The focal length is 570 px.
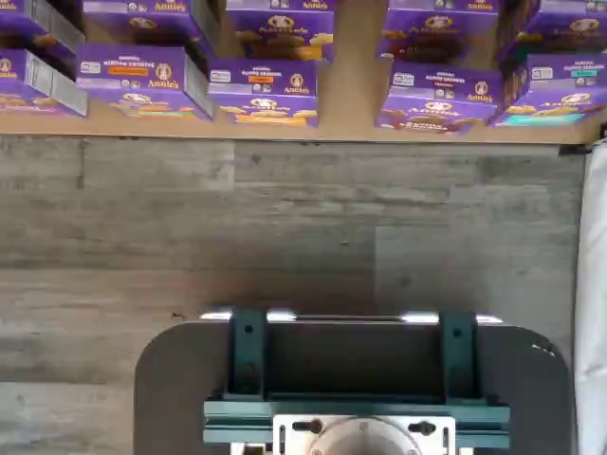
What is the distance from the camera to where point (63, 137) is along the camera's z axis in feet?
3.295

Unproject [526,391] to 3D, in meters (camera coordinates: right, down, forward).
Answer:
(0.241, 0.172, 0.645)

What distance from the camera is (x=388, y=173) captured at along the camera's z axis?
0.985 metres

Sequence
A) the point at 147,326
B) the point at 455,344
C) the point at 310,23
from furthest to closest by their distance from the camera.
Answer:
the point at 147,326, the point at 310,23, the point at 455,344

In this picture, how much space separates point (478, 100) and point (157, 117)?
48.9cm

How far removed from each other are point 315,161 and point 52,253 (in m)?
0.486

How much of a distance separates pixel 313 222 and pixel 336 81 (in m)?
0.239

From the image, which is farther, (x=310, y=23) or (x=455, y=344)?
(x=310, y=23)

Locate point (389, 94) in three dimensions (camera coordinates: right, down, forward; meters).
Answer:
(0.098, -0.180, 0.719)

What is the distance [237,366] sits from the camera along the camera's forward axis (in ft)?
2.079

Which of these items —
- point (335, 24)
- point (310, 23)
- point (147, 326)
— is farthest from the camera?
point (147, 326)

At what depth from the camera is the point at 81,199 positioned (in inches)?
39.52

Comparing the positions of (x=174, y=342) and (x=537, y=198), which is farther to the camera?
(x=537, y=198)

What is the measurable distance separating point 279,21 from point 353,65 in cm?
19.9

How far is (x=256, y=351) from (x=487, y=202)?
531 millimetres

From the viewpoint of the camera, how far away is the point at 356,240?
98.8 cm

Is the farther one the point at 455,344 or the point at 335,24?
the point at 335,24

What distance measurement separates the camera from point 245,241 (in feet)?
3.266

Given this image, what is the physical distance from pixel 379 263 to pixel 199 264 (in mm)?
314

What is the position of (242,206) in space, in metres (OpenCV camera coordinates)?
(-0.121, -0.055, 0.995)

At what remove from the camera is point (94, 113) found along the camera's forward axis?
933 millimetres

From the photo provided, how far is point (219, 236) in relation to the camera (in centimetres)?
99.7

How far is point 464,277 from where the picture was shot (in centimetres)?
98.1
